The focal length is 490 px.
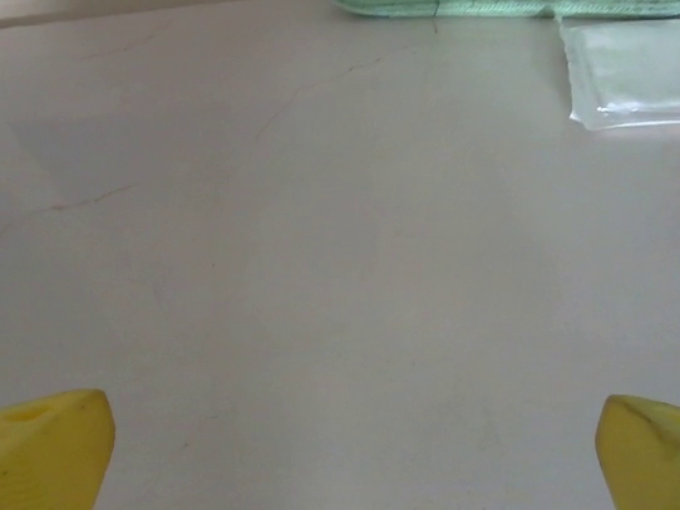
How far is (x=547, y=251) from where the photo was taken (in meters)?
0.197

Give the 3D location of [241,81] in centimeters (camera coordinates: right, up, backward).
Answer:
(-6.4, 11.3, -31.7)

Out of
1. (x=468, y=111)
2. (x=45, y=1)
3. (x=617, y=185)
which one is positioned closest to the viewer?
(x=617, y=185)

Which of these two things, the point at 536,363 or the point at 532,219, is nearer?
the point at 536,363

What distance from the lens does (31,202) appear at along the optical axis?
273 mm

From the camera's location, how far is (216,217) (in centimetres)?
24.1

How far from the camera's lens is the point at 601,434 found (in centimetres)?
9.4

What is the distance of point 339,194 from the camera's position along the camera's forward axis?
238 millimetres

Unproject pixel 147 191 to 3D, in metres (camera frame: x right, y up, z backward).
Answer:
(-0.103, 0.034, -0.263)

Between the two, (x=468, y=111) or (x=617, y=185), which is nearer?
(x=617, y=185)

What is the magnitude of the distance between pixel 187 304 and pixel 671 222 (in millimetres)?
203

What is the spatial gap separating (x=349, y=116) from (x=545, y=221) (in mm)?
124

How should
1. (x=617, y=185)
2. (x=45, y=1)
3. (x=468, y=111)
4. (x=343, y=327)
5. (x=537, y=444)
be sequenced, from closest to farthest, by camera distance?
(x=537, y=444), (x=343, y=327), (x=617, y=185), (x=468, y=111), (x=45, y=1)

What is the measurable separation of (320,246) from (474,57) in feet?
0.532

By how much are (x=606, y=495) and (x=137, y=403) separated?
160 mm

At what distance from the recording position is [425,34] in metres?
0.315

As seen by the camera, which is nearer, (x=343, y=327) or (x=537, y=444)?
(x=537, y=444)

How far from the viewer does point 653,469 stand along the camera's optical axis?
0.079 m

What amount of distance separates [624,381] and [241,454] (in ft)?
0.426

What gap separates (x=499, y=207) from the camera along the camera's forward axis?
216mm

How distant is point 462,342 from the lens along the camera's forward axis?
18.0 cm

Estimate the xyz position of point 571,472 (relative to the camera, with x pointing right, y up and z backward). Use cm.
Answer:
(7.0, -6.5, -14.8)

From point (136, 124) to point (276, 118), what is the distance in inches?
3.63
